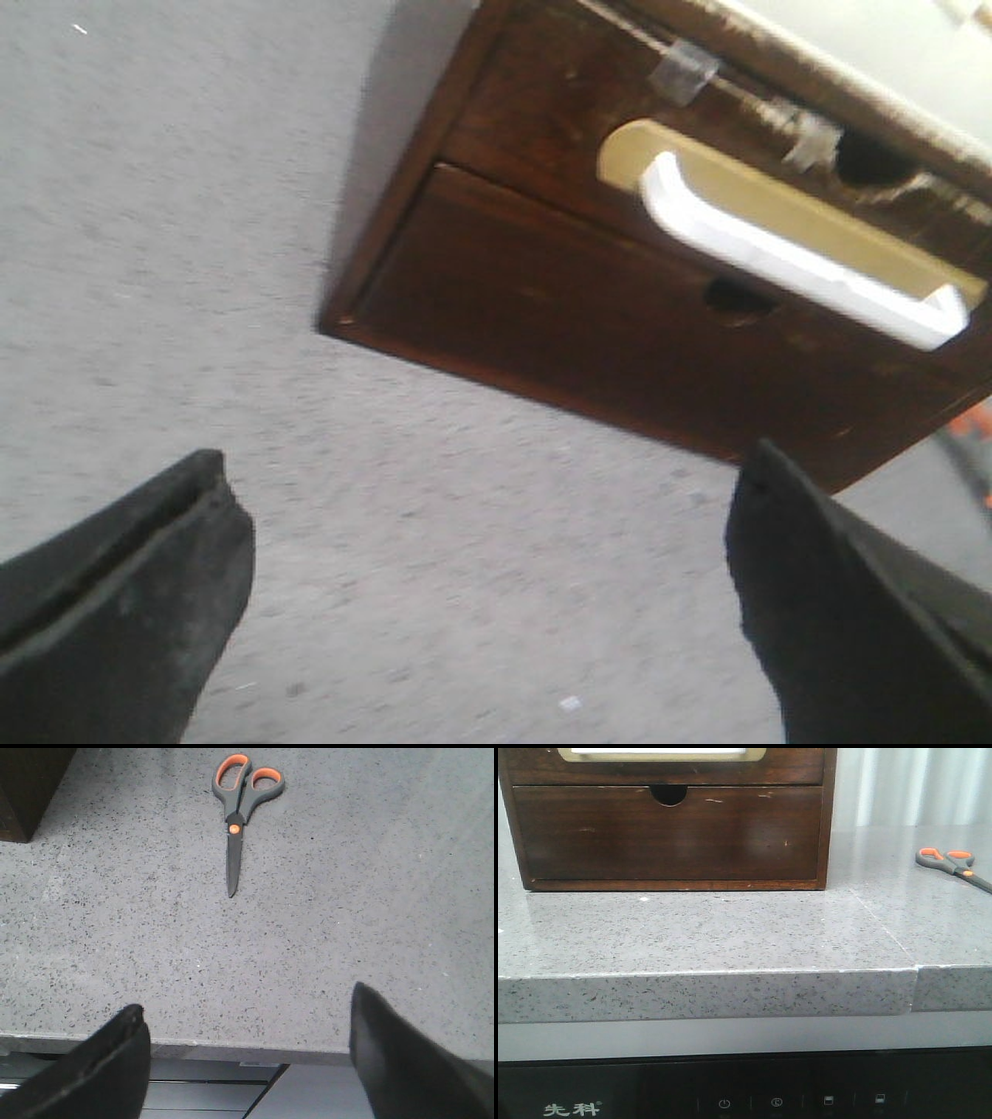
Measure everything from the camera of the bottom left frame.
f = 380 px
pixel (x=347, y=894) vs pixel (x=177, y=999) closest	pixel (x=177, y=999)
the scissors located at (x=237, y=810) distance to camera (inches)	15.5
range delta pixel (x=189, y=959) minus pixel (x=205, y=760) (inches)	-5.9
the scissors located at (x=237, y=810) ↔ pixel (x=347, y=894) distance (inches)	5.6
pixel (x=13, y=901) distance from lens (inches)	12.1
